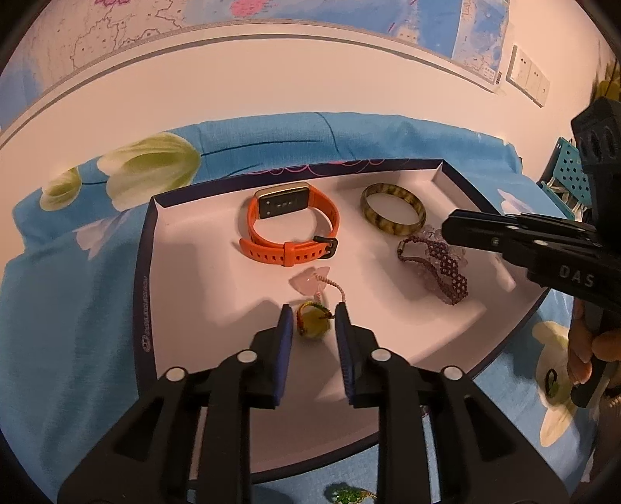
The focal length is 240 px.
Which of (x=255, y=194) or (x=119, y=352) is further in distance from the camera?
(x=255, y=194)

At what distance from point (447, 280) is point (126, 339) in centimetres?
21.6

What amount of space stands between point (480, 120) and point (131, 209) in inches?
21.50

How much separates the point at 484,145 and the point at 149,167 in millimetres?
536

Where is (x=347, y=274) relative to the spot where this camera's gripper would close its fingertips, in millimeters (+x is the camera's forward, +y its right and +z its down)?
(27, 24, -19)

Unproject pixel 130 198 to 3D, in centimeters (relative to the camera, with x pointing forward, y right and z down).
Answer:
(20.7, -20.5, -5.8)

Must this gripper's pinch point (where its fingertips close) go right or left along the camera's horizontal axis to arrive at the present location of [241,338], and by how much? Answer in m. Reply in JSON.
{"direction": "left", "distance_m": 0.039}

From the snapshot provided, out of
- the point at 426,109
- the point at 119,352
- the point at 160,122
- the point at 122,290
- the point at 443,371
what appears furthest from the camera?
the point at 426,109

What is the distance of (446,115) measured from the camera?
295 mm

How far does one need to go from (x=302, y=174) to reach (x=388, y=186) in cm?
8.6

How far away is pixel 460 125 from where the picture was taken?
317 mm

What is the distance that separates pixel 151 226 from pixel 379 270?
165 millimetres

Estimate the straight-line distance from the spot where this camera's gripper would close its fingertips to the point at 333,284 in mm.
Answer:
26

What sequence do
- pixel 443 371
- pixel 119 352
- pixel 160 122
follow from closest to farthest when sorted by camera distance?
pixel 443 371, pixel 119 352, pixel 160 122

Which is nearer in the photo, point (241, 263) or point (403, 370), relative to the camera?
point (403, 370)

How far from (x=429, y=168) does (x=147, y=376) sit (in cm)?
30.3

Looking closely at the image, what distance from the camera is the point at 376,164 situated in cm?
21.0

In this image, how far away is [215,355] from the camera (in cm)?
11.4

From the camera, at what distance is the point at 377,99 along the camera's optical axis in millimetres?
252

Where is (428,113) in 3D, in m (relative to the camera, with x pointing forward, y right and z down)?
(0.286, 0.174, -0.207)

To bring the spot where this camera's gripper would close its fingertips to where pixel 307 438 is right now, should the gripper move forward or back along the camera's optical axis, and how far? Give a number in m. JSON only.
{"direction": "back", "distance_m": 0.039}

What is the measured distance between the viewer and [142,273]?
11.4 cm

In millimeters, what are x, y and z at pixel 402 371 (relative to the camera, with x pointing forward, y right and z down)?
(67, 29, 40)

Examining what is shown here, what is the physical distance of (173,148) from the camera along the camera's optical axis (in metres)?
0.199

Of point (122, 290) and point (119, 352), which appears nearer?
point (119, 352)

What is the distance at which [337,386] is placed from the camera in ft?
0.366

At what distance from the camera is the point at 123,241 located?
15.0 cm
